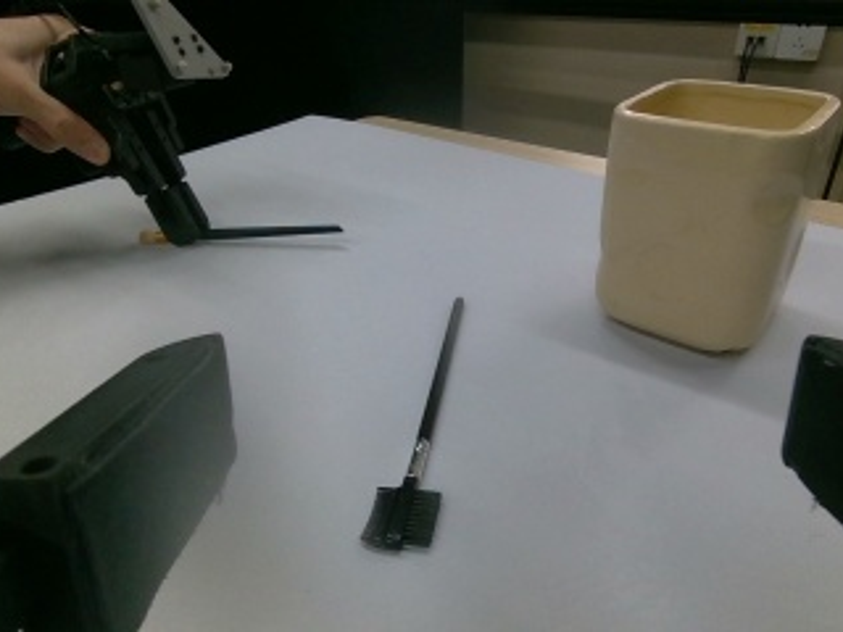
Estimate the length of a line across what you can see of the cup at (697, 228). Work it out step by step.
True span ≈ 13.3 cm
Opposite edges: (671, 340), (733, 81)
Span in the image = √((733 - 671)² + (340 - 81)²) = 266 px
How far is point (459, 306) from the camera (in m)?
0.32
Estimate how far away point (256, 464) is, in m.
0.23
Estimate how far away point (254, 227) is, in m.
0.41
